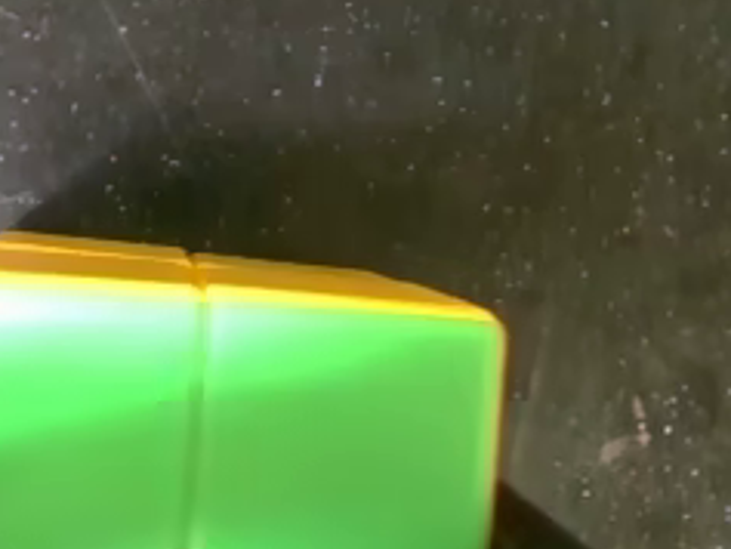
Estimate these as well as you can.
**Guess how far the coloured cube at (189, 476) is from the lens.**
It's 8 cm away.

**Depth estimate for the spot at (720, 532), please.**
Estimated at 15 cm.

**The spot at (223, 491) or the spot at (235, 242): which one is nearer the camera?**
Pretty sure it's the spot at (223, 491).

